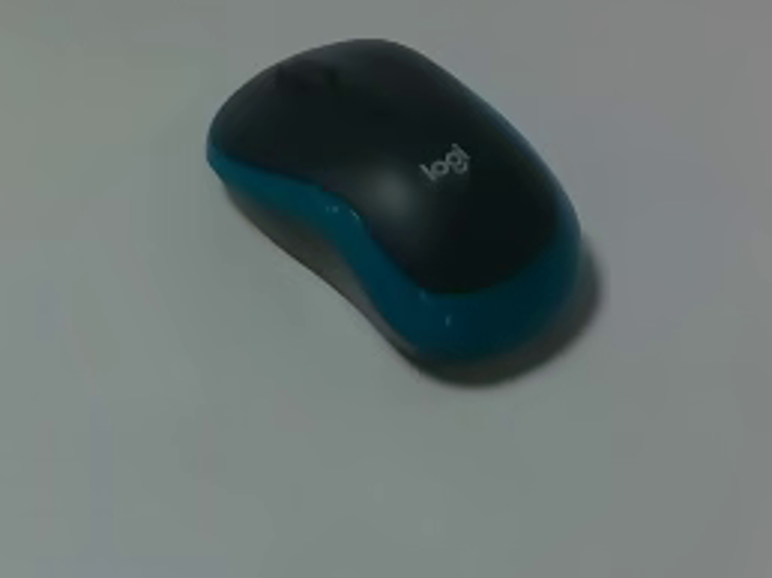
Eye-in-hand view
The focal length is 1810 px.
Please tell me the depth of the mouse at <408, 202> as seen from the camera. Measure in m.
0.390
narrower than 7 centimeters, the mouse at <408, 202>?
Yep.
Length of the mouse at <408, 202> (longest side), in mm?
89
